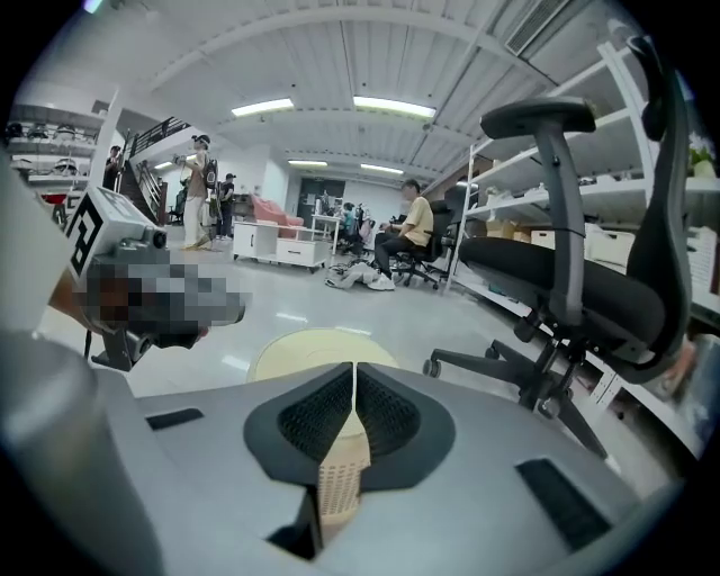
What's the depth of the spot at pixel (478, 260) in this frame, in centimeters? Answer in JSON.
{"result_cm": 34}
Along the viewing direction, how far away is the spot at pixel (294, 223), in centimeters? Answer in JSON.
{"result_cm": 242}
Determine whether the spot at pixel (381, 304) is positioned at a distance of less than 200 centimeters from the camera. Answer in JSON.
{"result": true}
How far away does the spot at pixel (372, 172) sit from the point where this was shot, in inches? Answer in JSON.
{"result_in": 188}
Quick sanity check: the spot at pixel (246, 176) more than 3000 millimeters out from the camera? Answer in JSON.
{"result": true}
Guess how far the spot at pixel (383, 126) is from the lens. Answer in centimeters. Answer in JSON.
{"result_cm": 275}
